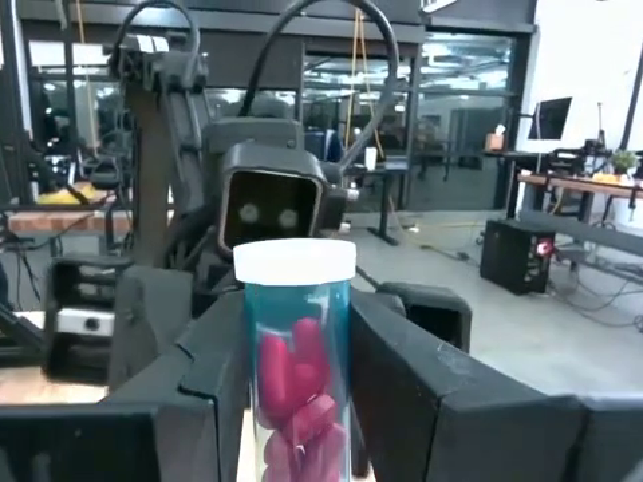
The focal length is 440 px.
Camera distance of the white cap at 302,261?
About 0.090 m from the camera.
